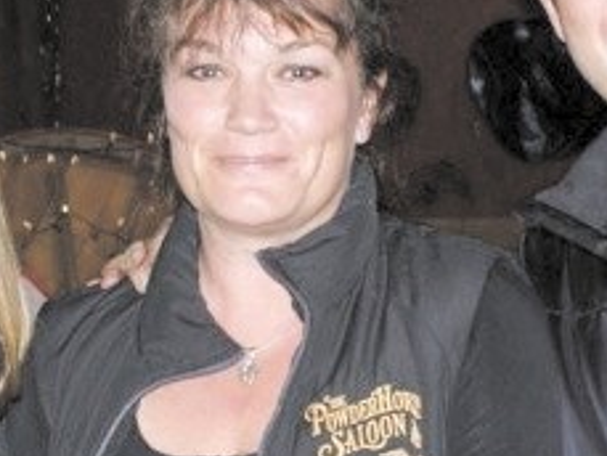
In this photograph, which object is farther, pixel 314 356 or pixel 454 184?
pixel 454 184

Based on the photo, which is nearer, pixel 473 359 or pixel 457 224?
pixel 473 359

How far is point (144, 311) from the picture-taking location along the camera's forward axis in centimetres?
261

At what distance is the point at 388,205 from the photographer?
269cm

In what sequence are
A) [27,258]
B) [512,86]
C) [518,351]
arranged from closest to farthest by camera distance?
[518,351], [27,258], [512,86]

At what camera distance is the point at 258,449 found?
2.39 meters

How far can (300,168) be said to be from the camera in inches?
98.8

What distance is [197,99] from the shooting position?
8.28 feet

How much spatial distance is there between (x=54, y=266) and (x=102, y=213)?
0.23 metres

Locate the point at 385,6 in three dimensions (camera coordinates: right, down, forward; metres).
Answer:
(0.09, -0.26, 2.62)

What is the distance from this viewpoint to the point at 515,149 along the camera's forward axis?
9.61m

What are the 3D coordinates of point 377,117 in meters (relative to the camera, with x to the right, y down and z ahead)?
(0.09, -0.13, 2.65)

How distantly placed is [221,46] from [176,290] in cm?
29

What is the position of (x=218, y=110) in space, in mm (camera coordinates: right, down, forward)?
(-94, -131, 2515)

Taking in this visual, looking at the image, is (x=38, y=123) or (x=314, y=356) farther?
(x=38, y=123)

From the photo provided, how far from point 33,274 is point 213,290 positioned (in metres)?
4.87

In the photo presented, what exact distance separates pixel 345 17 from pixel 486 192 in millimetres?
7246

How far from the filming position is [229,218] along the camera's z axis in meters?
2.52

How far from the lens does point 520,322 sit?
7.86 ft

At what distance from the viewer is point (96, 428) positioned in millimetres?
2486

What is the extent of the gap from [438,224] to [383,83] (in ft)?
23.4

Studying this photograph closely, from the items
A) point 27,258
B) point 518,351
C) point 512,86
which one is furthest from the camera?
point 512,86

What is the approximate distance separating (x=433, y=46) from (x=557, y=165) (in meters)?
0.80
